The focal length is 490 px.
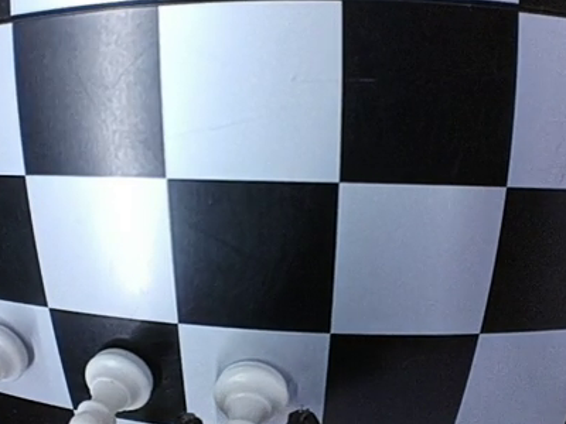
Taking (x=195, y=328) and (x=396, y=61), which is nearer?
(x=396, y=61)

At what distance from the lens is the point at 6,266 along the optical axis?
9.8cm

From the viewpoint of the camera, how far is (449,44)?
76 mm

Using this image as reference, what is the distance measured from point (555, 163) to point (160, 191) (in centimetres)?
7.5

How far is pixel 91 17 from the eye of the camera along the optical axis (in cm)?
7.8

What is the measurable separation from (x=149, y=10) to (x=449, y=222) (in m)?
0.066

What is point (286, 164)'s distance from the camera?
8.5 cm

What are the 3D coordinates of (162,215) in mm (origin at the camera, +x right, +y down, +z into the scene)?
(-23, 1, 90)

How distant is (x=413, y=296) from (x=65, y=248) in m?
0.072

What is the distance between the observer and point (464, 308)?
0.303 ft

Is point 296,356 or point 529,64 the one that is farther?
point 296,356

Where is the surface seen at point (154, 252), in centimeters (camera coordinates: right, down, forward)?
(-2.5, 0.8, 9.3)

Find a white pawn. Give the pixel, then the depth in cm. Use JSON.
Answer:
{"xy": [252, 392], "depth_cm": 9.6}

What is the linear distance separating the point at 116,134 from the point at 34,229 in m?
0.030

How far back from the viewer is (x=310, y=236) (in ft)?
0.293

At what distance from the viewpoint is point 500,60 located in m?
0.076

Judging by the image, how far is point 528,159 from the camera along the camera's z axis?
0.082 metres
